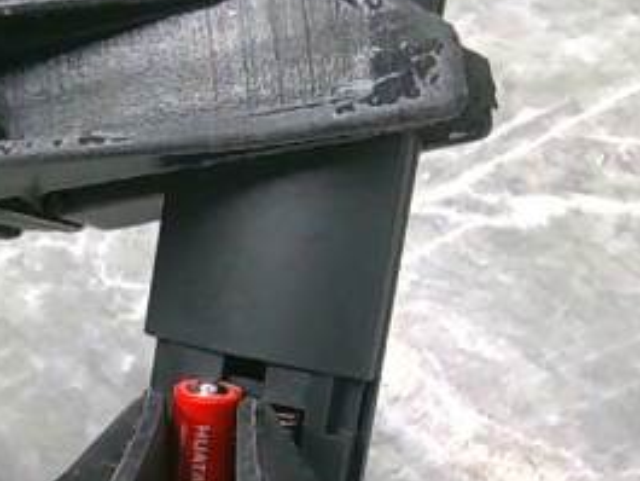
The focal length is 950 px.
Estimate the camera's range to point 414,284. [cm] 36.9cm.
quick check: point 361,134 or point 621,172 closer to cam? Point 361,134.
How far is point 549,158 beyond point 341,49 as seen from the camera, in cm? 24.9cm.
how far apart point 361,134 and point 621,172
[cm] 26.2cm.
